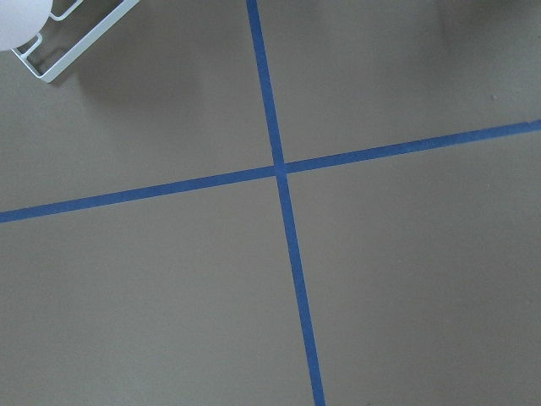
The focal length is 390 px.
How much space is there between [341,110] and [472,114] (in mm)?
119

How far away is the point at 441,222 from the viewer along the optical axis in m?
0.360

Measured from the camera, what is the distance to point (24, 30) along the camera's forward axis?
0.274m

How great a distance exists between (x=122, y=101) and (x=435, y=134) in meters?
0.292

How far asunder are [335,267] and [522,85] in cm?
24.0

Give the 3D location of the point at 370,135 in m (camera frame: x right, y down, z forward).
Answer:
(0.092, -0.064, 0.362)

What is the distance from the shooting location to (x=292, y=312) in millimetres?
364

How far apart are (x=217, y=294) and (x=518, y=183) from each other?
29.5 centimetres

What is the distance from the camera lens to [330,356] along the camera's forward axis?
1.191 ft

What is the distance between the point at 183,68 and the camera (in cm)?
36.7

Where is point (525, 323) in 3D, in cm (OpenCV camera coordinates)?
(23.3, 10.8, 35.8)

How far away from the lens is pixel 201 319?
1.203ft

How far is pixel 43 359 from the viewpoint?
37.1 centimetres

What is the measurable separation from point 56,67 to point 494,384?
49.7 centimetres

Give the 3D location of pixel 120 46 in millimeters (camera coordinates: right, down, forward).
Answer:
(-141, -150, 369)

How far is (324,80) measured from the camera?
0.364 m

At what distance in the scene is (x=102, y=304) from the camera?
0.369 meters

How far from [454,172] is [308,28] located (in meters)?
0.188
